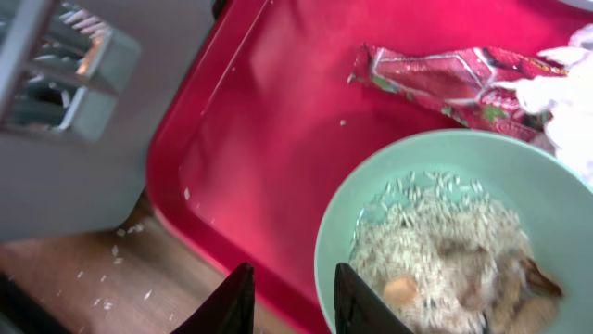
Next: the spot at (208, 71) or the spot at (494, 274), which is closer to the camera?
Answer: The spot at (494, 274).
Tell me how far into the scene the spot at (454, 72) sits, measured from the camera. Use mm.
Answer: About 153 millimeters.
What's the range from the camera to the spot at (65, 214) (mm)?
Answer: About 175 millimeters.
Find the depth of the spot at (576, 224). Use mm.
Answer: About 124 millimeters.
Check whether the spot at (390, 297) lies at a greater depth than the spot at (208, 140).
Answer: No.
